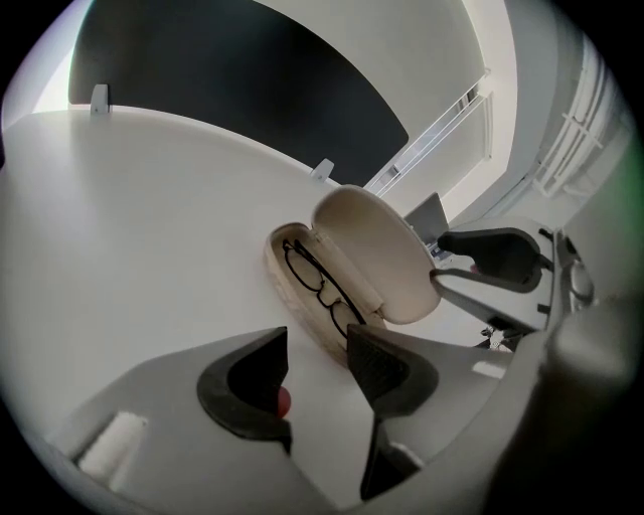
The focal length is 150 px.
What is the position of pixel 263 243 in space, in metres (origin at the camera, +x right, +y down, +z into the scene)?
(-0.061, -0.011, 0.154)

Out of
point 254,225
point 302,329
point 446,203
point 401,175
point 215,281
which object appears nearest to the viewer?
point 215,281

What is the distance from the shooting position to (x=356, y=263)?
167mm

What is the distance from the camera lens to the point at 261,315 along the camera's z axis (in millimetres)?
111

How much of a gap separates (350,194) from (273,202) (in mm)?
118

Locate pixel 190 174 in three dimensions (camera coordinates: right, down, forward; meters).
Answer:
(-0.156, -0.097, 0.137)

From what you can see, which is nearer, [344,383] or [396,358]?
[396,358]

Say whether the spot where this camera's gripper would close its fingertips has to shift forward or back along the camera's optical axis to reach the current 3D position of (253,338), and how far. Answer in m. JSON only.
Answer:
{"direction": "back", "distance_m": 0.032}

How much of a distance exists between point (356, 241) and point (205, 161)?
232 millimetres

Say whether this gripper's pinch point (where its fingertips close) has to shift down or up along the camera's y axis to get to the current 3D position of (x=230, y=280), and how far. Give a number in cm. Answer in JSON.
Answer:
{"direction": "up", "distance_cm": 3.3}

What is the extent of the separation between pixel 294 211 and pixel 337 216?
0.302 ft

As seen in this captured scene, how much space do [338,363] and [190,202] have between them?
8.37 inches

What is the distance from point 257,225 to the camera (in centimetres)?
16.2

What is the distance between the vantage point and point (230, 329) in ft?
0.298

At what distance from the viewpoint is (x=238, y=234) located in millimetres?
140

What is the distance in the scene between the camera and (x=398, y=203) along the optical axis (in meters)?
0.959

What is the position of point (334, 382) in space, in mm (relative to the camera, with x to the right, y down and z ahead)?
(12, 112, 109)

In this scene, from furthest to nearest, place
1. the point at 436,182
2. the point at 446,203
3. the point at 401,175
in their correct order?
the point at 446,203 > the point at 436,182 > the point at 401,175

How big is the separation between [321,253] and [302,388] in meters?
0.132

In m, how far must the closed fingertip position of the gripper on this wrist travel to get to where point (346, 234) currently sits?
0.093

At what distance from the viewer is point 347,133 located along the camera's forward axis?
291 mm

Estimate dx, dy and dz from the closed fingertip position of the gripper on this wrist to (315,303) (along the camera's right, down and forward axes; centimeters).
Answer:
(-1.3, -0.7, 3.1)

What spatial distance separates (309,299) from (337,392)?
0.089 m

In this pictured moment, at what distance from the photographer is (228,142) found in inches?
8.83

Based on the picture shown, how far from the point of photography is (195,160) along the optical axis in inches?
5.99

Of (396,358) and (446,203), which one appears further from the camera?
(446,203)

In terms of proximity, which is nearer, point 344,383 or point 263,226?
point 344,383
